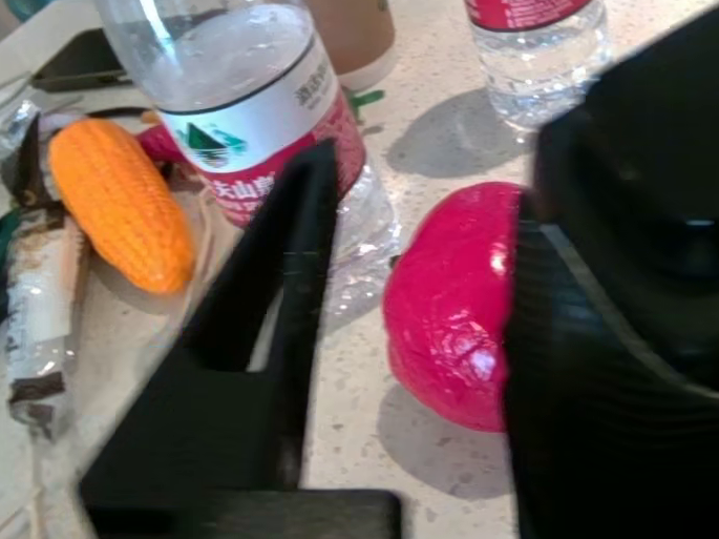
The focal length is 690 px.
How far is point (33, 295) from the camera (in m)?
0.314
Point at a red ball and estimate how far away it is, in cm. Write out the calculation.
Position in the image: (447, 289)
Opposite edges: (439, 412), (455, 192)
Size in the image = sqrt((455 - 439)^2 + (412 - 192)^2) = 221 px
Actual size: about 7.0 cm
Depth = focal length * actual size / size in the image = 690 * 7.0 / 221 = 21.9 cm
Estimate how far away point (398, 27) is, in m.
0.472
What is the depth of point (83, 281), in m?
0.340
